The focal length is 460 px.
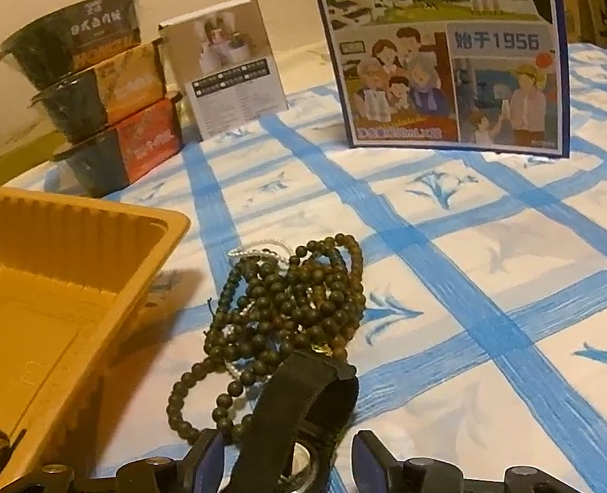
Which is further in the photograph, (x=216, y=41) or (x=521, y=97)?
(x=216, y=41)

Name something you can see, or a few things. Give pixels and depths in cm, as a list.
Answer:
- blue-checked cloth (541, 283): 24.8 cm
- small white box (226, 70): 62.0 cm
- black-strap watch (295, 428): 16.1 cm

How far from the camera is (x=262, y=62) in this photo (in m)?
0.634

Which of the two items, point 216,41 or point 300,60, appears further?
point 300,60

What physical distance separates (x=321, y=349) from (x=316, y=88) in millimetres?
637

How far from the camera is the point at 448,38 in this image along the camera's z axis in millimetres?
382

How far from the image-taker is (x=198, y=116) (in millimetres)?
635

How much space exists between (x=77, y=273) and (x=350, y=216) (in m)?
0.214

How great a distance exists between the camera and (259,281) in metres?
0.275

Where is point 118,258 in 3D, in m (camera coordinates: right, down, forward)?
(-0.132, 0.006, 0.320)

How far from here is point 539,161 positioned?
0.382 meters

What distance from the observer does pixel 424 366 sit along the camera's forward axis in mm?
217

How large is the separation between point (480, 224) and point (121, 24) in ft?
1.679

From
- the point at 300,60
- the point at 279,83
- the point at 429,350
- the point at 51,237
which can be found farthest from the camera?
the point at 300,60

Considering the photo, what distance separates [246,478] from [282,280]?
0.423 ft

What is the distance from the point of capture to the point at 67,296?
1.059 ft

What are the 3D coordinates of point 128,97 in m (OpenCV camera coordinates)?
(-0.227, -0.204, 0.573)

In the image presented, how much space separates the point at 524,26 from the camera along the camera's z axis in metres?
0.342
